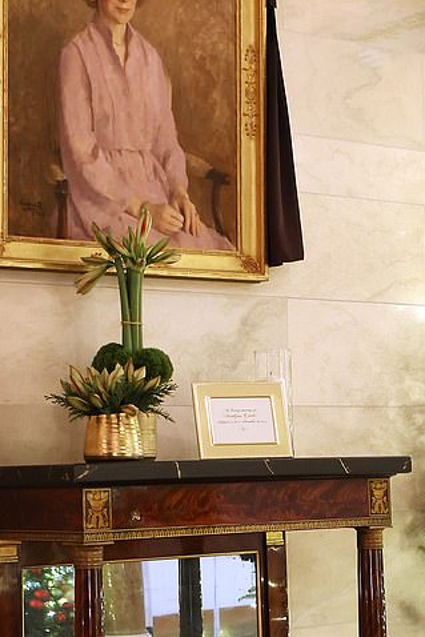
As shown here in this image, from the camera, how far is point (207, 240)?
450 cm

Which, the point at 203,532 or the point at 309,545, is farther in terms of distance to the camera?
the point at 309,545

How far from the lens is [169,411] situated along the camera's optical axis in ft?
14.4

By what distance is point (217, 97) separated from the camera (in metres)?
4.58

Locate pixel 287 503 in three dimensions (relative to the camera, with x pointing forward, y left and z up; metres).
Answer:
(3.82, -0.21, -0.52)

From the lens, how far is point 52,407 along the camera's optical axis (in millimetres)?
4179

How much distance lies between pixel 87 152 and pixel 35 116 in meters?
0.20

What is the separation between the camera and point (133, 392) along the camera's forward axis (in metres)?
3.75

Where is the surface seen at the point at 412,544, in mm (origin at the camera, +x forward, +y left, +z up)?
(4903, -722, -816)

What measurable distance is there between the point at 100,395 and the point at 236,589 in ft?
2.66

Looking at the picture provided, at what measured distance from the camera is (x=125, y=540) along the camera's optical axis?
12.5ft

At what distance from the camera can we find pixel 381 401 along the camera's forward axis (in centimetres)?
490

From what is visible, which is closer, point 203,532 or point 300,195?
point 203,532

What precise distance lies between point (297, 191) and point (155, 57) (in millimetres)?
705

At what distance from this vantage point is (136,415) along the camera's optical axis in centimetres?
374

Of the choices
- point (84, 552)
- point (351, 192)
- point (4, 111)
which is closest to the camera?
point (84, 552)

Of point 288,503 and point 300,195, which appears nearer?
point 288,503

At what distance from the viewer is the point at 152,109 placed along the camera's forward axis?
444 centimetres

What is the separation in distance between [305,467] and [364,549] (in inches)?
15.2

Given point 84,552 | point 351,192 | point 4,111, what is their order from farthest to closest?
point 351,192 > point 4,111 > point 84,552

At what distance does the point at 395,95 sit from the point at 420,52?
224 millimetres

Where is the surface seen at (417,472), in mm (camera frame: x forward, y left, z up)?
(4958, -749, -562)

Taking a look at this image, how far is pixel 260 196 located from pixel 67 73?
0.78 meters
